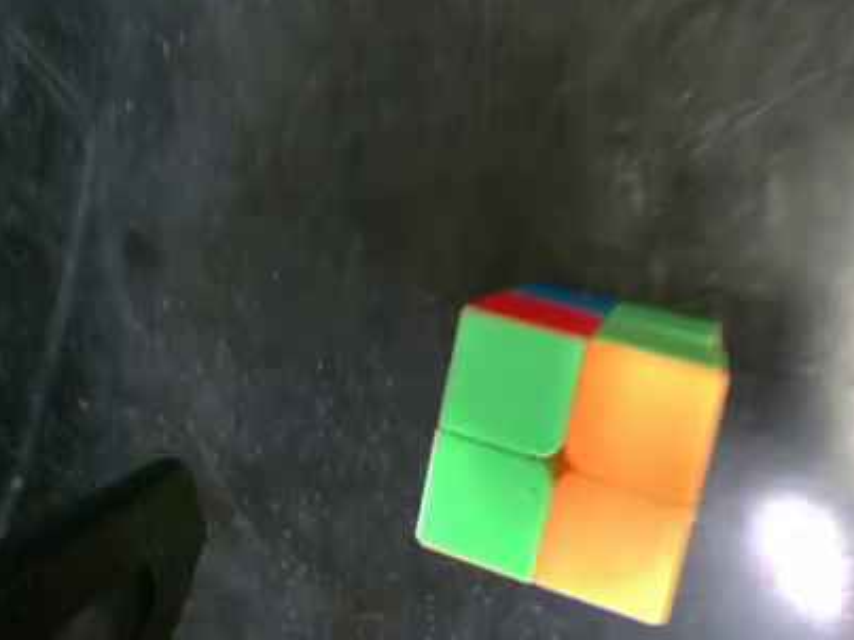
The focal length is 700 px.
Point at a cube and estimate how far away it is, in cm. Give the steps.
Pixel: (590, 374)
Endpoints: (441, 417), (704, 477)
Apparent size = √((704 - 441)² + (477 - 417)²) = 270 px
Actual size ≈ 5.0 cm
Distance from the camera = focal length · actual size / apparent size = 700 · 5.0 / 270 = 13.0 cm
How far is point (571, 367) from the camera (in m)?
0.127
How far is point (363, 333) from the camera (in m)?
0.190
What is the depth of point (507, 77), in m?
0.173
